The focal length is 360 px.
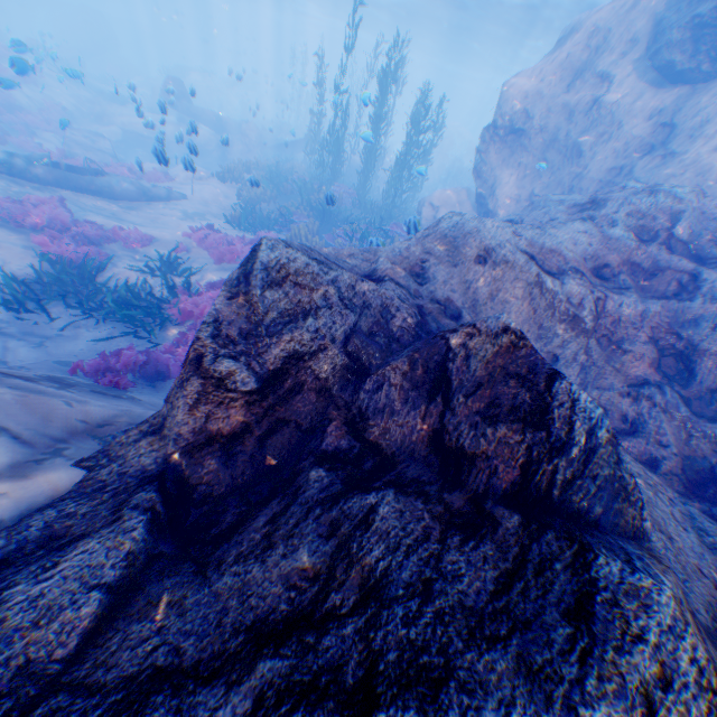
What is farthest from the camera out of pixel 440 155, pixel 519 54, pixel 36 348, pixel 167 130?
pixel 519 54

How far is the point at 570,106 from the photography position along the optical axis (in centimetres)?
1288

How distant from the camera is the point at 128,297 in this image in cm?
869

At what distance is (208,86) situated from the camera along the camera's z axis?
1464 inches

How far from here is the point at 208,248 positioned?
12.1 metres

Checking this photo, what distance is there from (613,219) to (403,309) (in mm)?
5934

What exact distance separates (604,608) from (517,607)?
0.42m

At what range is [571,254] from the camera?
6281 millimetres

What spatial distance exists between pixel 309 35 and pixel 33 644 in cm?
9683

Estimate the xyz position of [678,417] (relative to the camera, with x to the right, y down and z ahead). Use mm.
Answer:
(4604, 847, 5160)

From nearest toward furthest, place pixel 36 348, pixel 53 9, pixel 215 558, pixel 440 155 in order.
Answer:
pixel 215 558 → pixel 36 348 → pixel 440 155 → pixel 53 9

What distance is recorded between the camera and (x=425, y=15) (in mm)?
32656

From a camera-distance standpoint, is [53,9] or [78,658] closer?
[78,658]

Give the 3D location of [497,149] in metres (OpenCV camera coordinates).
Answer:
(5.52, -8.27, 14.20)

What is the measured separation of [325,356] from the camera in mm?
3781

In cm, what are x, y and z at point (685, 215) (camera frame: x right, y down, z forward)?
(644, -282, 707)

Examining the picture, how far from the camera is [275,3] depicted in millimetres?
49656

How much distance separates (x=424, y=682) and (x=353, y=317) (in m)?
3.08

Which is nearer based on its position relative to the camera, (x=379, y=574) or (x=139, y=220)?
(x=379, y=574)

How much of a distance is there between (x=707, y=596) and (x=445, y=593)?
192cm

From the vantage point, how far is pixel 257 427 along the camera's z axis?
3.56m

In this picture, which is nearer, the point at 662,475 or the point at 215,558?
the point at 215,558

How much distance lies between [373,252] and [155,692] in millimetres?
5444
